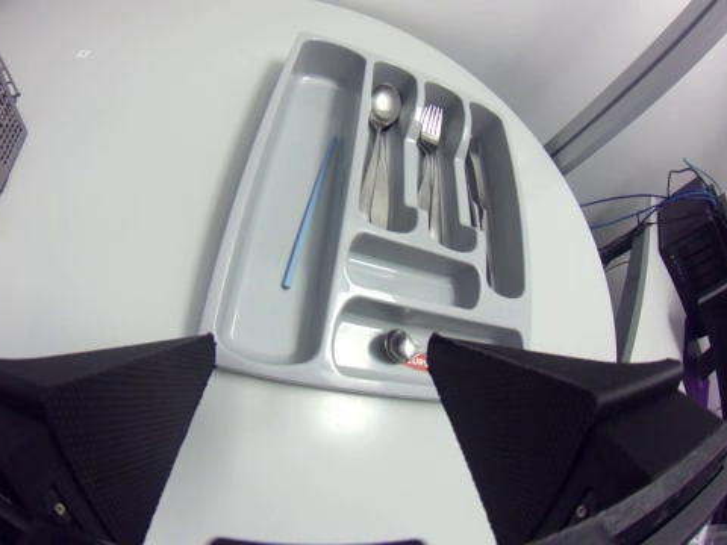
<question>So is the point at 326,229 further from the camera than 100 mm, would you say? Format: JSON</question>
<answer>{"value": true}</answer>
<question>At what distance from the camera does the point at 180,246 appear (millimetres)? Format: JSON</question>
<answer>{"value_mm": 250}</answer>
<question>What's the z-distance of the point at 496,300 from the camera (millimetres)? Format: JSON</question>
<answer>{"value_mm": 299}</answer>
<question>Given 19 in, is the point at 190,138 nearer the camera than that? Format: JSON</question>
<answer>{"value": true}</answer>
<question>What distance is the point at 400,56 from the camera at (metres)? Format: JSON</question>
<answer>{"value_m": 0.469}</answer>
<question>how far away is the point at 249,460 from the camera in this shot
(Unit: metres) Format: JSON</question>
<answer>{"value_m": 0.216}</answer>
